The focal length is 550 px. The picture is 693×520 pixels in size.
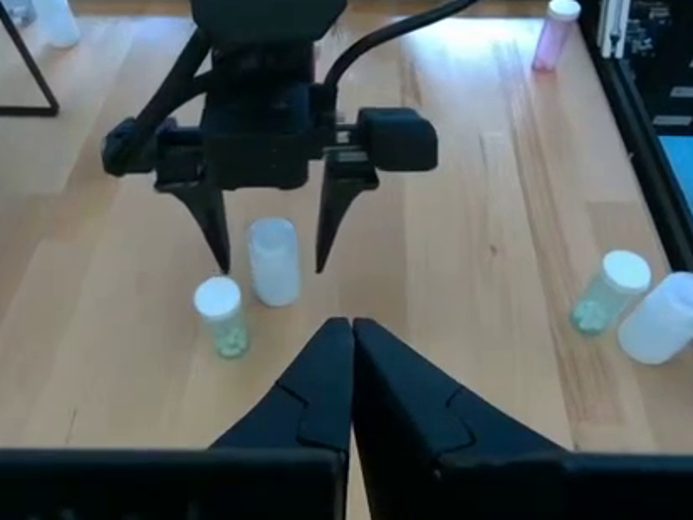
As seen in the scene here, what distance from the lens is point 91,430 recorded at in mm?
323

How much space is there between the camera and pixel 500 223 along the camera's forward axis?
1.412 feet

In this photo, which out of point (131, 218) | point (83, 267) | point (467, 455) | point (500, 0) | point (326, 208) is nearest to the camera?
point (467, 455)

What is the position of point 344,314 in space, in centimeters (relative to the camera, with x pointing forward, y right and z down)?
(37.8, -0.2, 3.8)

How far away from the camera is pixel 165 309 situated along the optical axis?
375 mm

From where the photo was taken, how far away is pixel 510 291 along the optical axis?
39.4 cm

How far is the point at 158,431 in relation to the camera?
1.067 feet

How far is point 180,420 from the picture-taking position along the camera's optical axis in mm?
330

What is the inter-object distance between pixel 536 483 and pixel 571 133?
50.5 cm

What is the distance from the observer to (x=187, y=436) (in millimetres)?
324

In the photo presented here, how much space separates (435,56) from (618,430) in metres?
0.39

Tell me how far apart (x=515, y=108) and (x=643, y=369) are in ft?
0.85

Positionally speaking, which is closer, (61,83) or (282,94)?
(282,94)

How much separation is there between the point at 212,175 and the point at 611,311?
256 mm

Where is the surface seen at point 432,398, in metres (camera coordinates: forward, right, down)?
(0.073, 0.011, 0.018)

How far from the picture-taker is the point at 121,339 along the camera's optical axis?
14.16 inches

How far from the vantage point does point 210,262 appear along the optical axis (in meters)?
0.40

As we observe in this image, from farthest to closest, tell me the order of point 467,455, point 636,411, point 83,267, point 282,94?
point 83,267
point 636,411
point 282,94
point 467,455

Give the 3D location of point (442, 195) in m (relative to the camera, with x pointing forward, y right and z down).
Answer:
(0.445, 0.076, -0.052)

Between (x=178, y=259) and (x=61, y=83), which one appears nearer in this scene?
(x=178, y=259)

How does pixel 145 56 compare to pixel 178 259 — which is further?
pixel 145 56

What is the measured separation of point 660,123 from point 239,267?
628 mm

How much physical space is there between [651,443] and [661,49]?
522 mm
